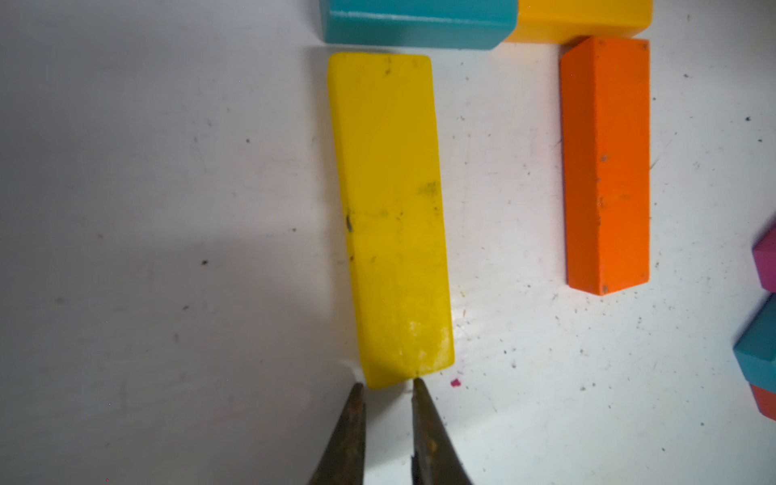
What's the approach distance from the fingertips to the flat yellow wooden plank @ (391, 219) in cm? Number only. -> 1.1
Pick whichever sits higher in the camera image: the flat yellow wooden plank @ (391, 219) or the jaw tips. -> the flat yellow wooden plank @ (391, 219)
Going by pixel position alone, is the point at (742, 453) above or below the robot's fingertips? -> below
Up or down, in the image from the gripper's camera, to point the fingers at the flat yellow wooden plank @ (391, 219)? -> up
